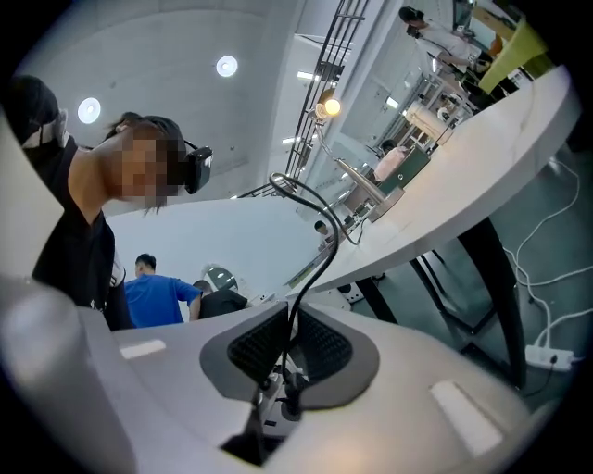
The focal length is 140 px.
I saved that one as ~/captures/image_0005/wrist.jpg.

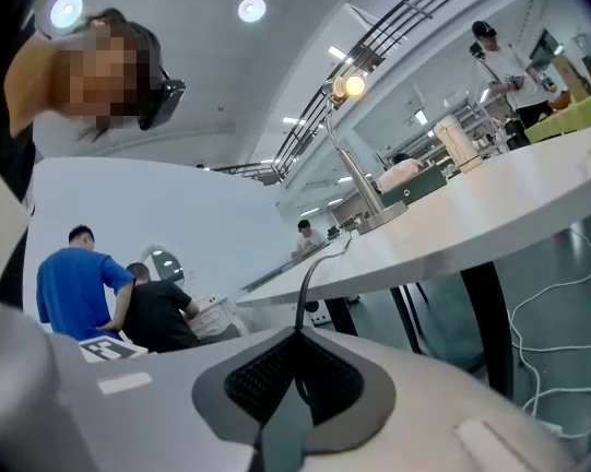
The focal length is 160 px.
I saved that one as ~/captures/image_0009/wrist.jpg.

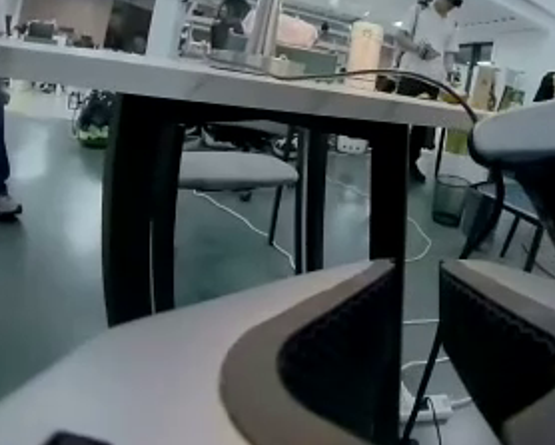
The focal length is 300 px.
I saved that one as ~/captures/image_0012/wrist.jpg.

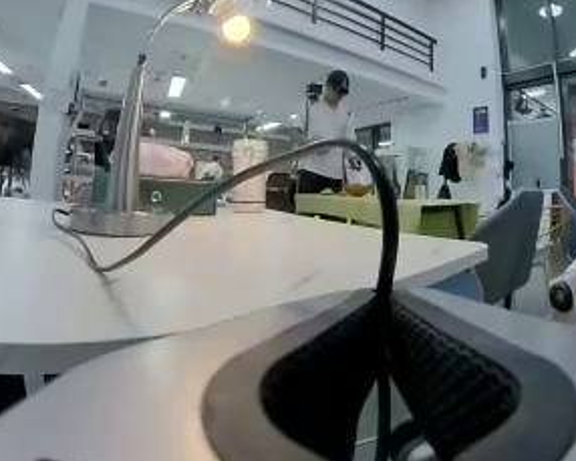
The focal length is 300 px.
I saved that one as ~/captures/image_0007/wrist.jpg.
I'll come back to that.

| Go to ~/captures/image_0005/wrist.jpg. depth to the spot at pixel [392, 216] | 0.8 feet |
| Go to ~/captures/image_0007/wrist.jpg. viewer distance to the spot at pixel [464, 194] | 13.4 feet |
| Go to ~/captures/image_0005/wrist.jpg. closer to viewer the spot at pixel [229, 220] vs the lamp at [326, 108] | the lamp at [326, 108] |
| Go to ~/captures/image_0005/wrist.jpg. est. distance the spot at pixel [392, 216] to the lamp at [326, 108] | 1.3 feet |
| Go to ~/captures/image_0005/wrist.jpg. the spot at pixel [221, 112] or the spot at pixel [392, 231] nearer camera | the spot at pixel [392, 231] |
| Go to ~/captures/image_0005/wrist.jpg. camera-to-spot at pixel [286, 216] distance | 8.3 feet |
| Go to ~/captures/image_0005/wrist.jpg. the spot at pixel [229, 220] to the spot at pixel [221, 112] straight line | 13.3 feet |
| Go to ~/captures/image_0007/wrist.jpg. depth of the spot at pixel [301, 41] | 10.2 feet |
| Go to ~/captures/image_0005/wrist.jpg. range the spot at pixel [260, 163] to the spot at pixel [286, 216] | 14.2 feet |
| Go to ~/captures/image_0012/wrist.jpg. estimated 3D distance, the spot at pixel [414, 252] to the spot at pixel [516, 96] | 3.9 feet |
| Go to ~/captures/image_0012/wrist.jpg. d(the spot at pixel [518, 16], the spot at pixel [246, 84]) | 16.2 feet |
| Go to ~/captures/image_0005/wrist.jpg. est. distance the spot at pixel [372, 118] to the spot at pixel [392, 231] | 14.8 feet |
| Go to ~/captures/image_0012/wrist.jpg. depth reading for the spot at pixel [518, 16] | 8.6 feet |
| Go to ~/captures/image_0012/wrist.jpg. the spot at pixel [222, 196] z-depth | 6.3 feet |
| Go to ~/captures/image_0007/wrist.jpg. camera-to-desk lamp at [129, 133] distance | 1.4 feet |
